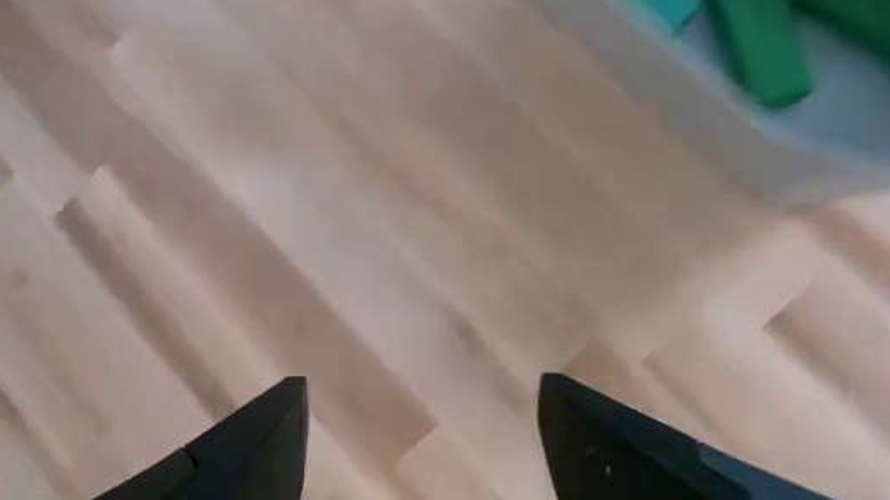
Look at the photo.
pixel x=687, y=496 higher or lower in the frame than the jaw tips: lower
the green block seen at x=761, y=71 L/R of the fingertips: right
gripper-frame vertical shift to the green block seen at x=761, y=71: 6.5 centimetres up
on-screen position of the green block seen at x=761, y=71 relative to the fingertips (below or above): above
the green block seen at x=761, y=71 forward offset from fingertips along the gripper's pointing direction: 15.7 centimetres
